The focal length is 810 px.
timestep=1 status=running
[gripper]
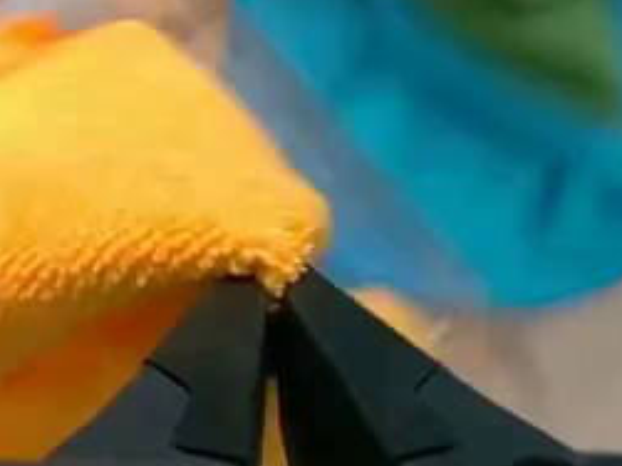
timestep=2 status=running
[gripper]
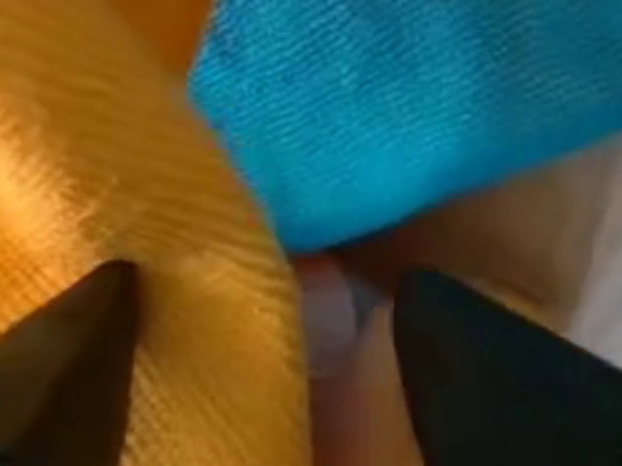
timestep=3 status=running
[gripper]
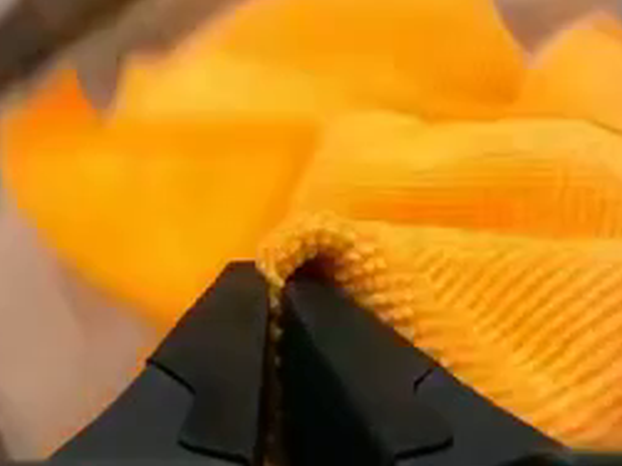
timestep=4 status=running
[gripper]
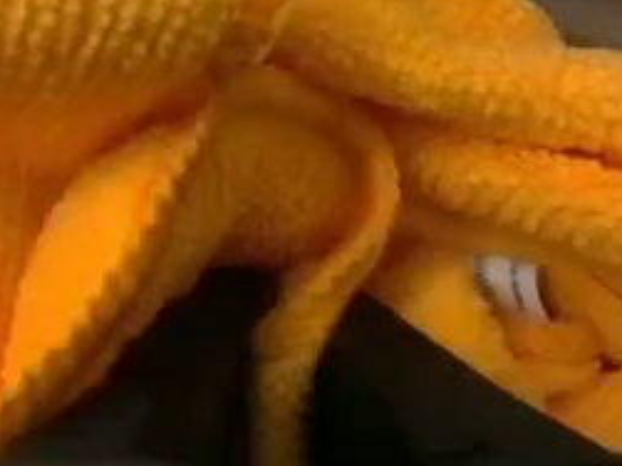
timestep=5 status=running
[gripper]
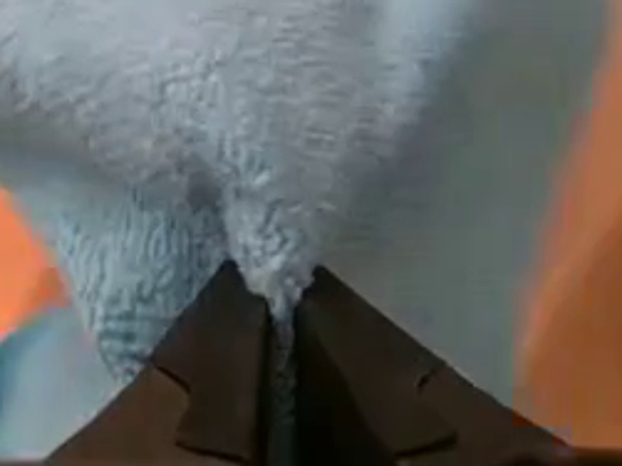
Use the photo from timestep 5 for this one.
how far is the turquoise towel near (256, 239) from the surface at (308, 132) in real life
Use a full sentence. The turquoise towel near (256, 239) lies at a distance from the surface at (308, 132) of about 2.0 cm.
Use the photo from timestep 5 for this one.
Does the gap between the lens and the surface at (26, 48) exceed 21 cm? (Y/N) N.
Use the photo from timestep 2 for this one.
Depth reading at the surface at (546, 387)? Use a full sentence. The camera sees the surface at (546, 387) at a depth of 7.6 cm.
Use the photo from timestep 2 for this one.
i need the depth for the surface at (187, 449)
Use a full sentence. As far as I can tell, the surface at (187, 449) is 10.6 cm from the camera.
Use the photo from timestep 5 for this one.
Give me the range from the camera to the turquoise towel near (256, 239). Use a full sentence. Seen from the camera, the turquoise towel near (256, 239) lies at a depth of 9.7 cm.
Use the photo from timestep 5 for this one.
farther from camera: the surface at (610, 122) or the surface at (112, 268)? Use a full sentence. Given the surface at (610, 122) and the surface at (112, 268), the farther one from the lens is the surface at (610, 122).
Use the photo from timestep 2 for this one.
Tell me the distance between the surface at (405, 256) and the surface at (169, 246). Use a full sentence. The distance from the surface at (405, 256) to the surface at (169, 246) is 9.8 cm.
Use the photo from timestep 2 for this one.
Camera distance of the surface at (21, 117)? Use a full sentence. In camera coordinates, the surface at (21, 117) has a depth of 9.2 cm.
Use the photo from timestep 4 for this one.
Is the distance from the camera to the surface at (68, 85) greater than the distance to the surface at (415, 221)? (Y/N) N.
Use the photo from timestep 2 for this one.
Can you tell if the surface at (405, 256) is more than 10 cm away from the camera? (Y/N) Y.
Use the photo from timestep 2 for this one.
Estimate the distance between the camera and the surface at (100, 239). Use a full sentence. The camera is separated from the surface at (100, 239) by 10.0 cm.
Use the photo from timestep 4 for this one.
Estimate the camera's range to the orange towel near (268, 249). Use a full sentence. From the lens, the orange towel near (268, 249) is about 8.9 cm away.
